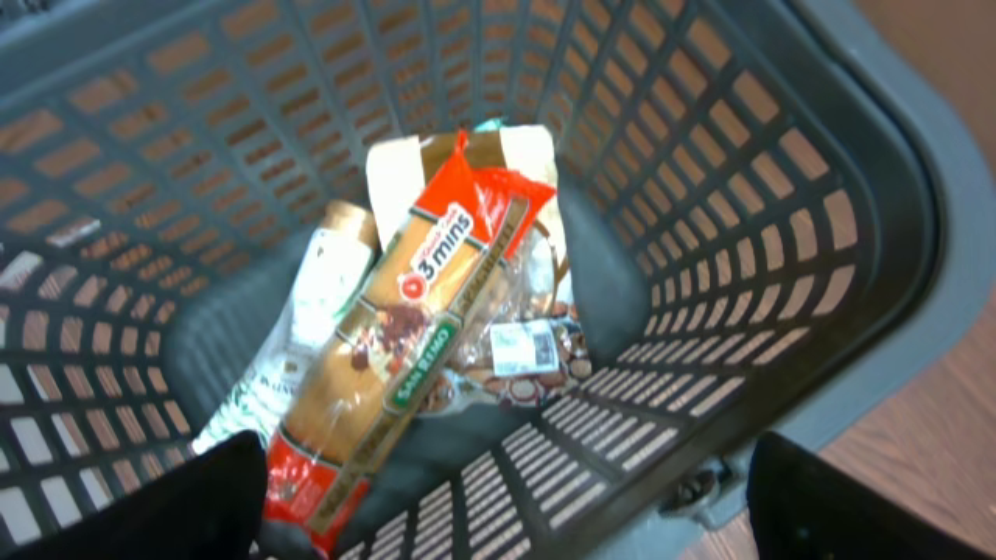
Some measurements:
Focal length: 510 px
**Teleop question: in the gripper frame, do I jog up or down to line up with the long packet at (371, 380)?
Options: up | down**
down

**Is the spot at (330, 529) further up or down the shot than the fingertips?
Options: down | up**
down

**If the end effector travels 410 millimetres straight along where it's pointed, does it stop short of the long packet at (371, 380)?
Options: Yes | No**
No

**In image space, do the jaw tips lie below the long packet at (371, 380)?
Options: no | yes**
yes

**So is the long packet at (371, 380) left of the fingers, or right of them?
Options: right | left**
left

